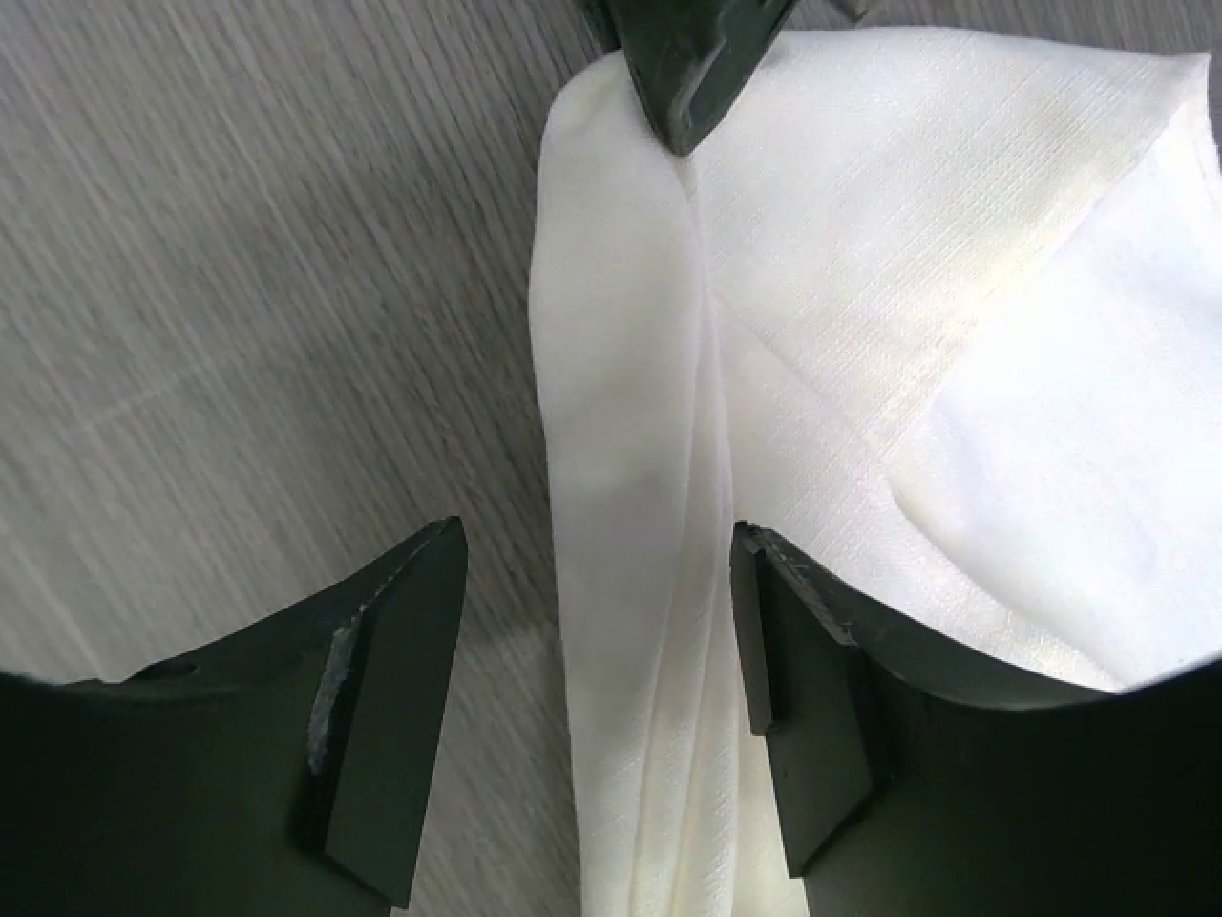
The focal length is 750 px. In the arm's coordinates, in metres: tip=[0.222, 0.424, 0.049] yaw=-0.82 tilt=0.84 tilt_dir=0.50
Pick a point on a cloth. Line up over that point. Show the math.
Cloth: pixel (902, 329)
Going straight down, the gripper lands at: (570, 527)
Offset right in the image ≈ 0.086 m
Offset up in the image ≈ 0.048 m
Image right, in the arm's axes = (cos(yaw), sin(yaw)) = (cos(-0.82), sin(-0.82)) = (0.682, -0.731)
Image up, in the arm's axes = (-sin(yaw), cos(yaw)) = (0.731, 0.682)
Move = offset right × image right + offset up × image up = 0.086 × (0.682, -0.731) + 0.048 × (0.731, 0.682) = (0.094, -0.030) m
Target = tip + move = (0.222, 0.424) + (0.094, -0.030) = (0.316, 0.394) m
Distance to move = √(0.094² + (-0.030)²) = 0.099 m
Already lined up (within 0.02 m)? 0.099 ≥ 0.02, so no
